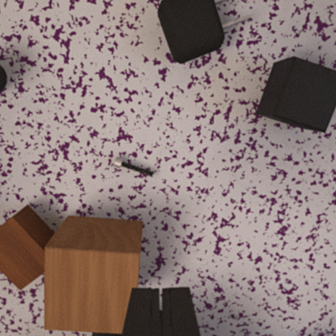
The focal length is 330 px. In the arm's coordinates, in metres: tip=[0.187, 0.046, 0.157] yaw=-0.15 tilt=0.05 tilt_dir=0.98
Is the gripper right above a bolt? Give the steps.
Bolt: pixel (127, 165)
Spot straight below the gripper: (157, 205)
Offset right in the image ≈ -0.017 m
Offset up in the image ≈ 0.027 m
Image right, in the arm's axes = (cos(yaw), sin(yaw)) = (cos(-0.15), sin(-0.15)) = (0.989, -0.149)
Image up, in the arm's axes = (-sin(yaw), cos(yaw)) = (0.149, 0.989)
Move = offset right * image right + offset up * image up = -0.017 * (0.989, -0.149) + 0.027 * (0.149, 0.989) = (-0.013, 0.029) m
Goal = tip + move = (0.187, 0.046) + (-0.013, 0.029) = (0.174, 0.075) m
Distance to move = sqrt((-0.013)^2 + 0.029^2) = 0.032 m
Lined up (within 0.02 m)? 0.032 >= 0.02, so no
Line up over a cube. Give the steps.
Cube: pixel (91, 273)
Spot straight below the gripper: (157, 205)
Offset right in the image ≈ -0.034 m
Offset up in the image ≈ -0.019 m
Image right, in the arm's axes = (cos(yaw), sin(yaw)) = (cos(-0.15), sin(-0.15)) = (0.989, -0.149)
Image up, in the arm's axes = (-sin(yaw), cos(yaw)) = (0.149, 0.989)
Move = offset right * image right + offset up * image up = -0.034 * (0.989, -0.149) + (-0.019) * (0.149, 0.989) = (-0.036, -0.014) m
Goal = tip + move = (0.187, 0.046) + (-0.036, -0.014) = (0.151, 0.032) m
Distance to move = sqrt((-0.036)^2 + (-0.014)^2) = 0.039 m
Lined up to begin with (within 0.02 m)? 0.039 >= 0.02, so no
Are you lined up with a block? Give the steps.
Block: pixel (18, 247)
Spot straight below the gripper: (157, 205)
Offset right in the image ≈ -0.078 m
Offset up in the image ≈ -0.015 m
Image right, in the arm's axes = (cos(yaw), sin(yaw)) = (cos(-0.15), sin(-0.15)) = (0.989, -0.149)
Image up, in the arm's axes = (-sin(yaw), cos(yaw)) = (0.149, 0.989)
Move = offset right * image right + offset up * image up = -0.078 * (0.989, -0.149) + (-0.015) * (0.149, 0.989) = (-0.079, -0.003) m
Goal = tip + move = (0.187, 0.046) + (-0.079, -0.003) = (0.108, 0.043) m
Distance to move = sqrt((-0.079)^2 + (-0.003)^2) = 0.079 m
Lined up (within 0.02 m)? 0.079 >= 0.02, so no
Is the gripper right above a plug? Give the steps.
Plug: pixel (193, 27)
Spot straight below the gripper: (157, 205)
Offset right in the image ≈ 0.019 m
Offset up in the image ≈ 0.100 m
Image right, in the arm's axes = (cos(yaw), sin(yaw)) = (cos(-0.15), sin(-0.15)) = (0.989, -0.149)
Image up, in the arm's axes = (-sin(yaw), cos(yaw)) = (0.149, 0.989)
Move = offset right * image right + offset up * image up = 0.019 * (0.989, -0.149) + 0.100 * (0.149, 0.989) = (0.034, 0.096) m
Goal = tip + move = (0.187, 0.046) + (0.034, 0.096) = (0.221, 0.142) m
Distance to move = sqrt(0.034^2 + 0.096^2) = 0.102 m
Lined up (within 0.02 m)? 0.102 >= 0.02, so no
